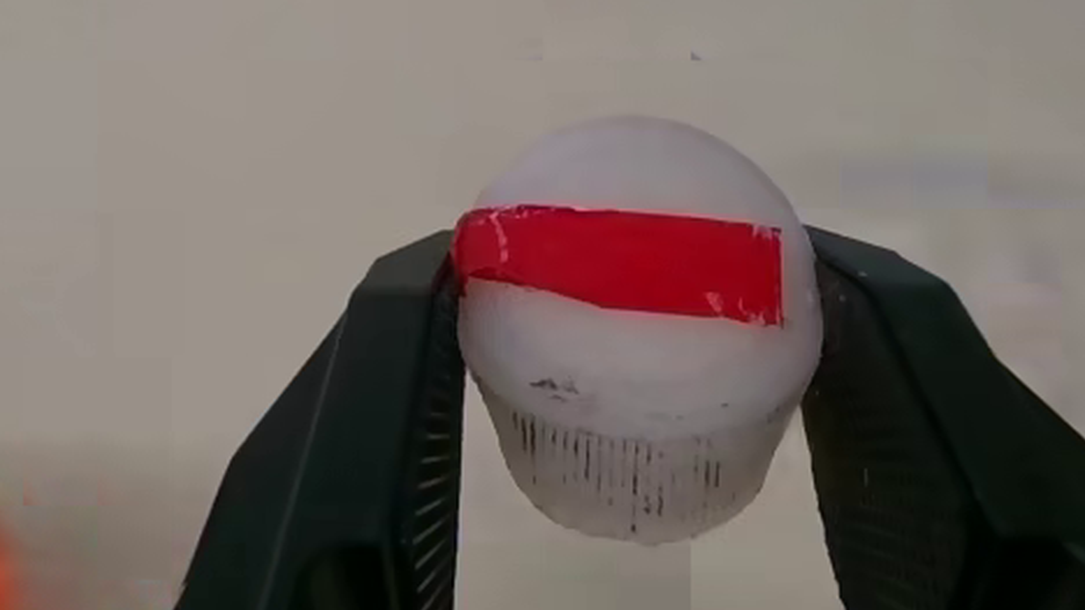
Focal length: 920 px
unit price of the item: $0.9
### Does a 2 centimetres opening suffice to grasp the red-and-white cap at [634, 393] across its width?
no

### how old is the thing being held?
i can't tell its age from a photo.

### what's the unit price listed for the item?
$0.9

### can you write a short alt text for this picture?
A dark two-jawed gripper holds a rounded white object with a red stripe against a pale background.

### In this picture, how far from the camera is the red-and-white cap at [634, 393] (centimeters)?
7.4 centimetres

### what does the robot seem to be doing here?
gripping and holding an object

